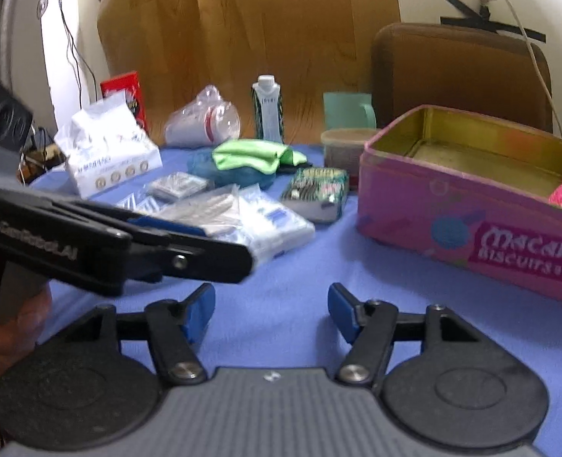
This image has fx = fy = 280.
Taking depth into account, what's the distance between the teal mug located at [347, 110] and the patterned packet located at [316, 193]? Tell me briefly.
0.220m

What's the distance to the patterned packet located at [316, 193] from the camera position? Tell me briefly.
0.244m from the camera.

Which object, the brown chair located at [461, 72] or the round lidded tub located at [345, 146], has more distance to the camera? Tell me briefly.
I'd go with the brown chair.

What's the distance from my viewpoint to the green cloth located at [255, 153]? Tell me briefly.
The green cloth located at [255, 153] sits about 0.313m away.

From this vantage point, how far off is the small carton bottle located at [268, 108]? Tell me briefly.
0.444m or so.

Who is nearer to the camera, the tissue pack located at [110, 148] or the surface at [398, 229]? Tell me briefly.
The surface at [398, 229] is nearer the lens.

